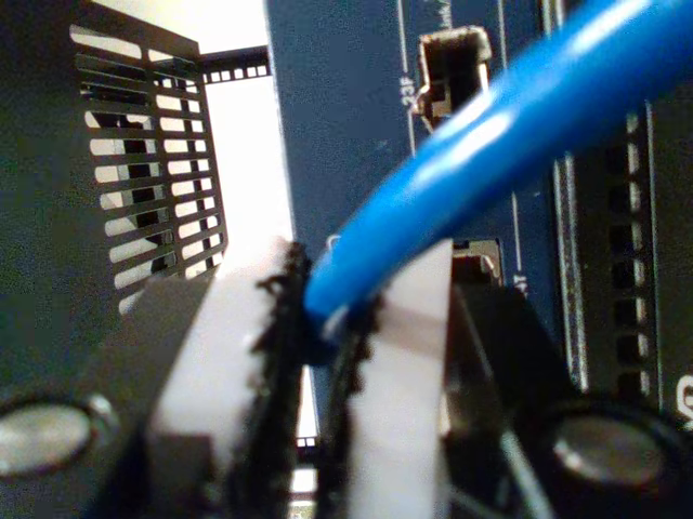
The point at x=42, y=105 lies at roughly 0.314 m from the camera.
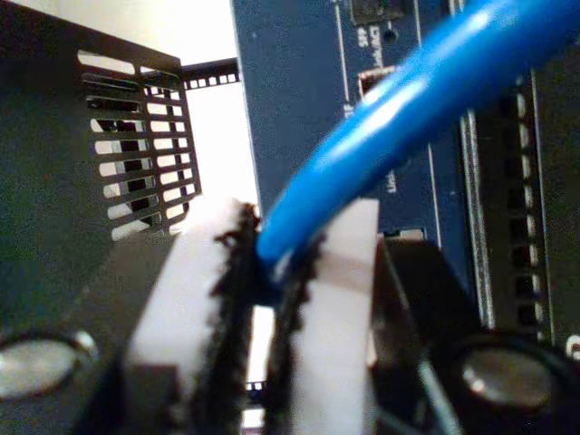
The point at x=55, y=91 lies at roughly 0.327 m from the camera.
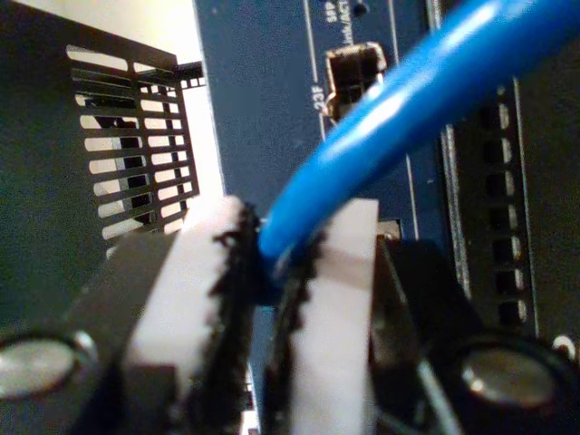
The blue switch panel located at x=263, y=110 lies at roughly 0.115 m from the camera.
